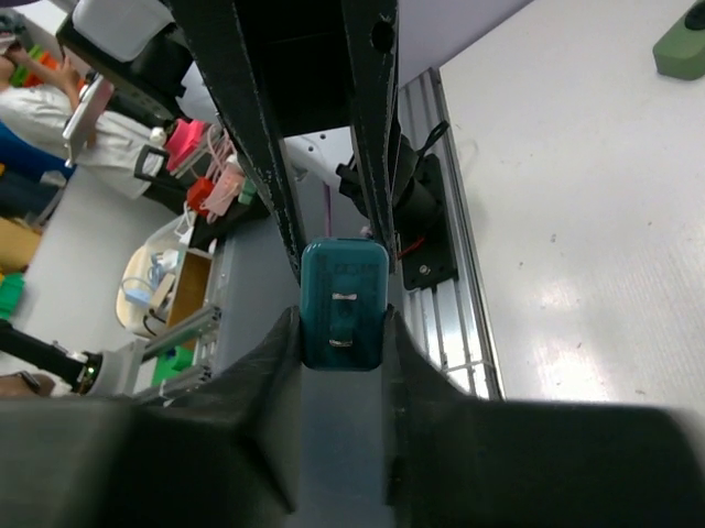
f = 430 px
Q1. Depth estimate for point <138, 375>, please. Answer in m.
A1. It's 0.951 m away.

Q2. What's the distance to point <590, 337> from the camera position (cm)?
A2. Around 37.3 cm.

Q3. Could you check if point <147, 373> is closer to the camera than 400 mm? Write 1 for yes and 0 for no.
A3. 0

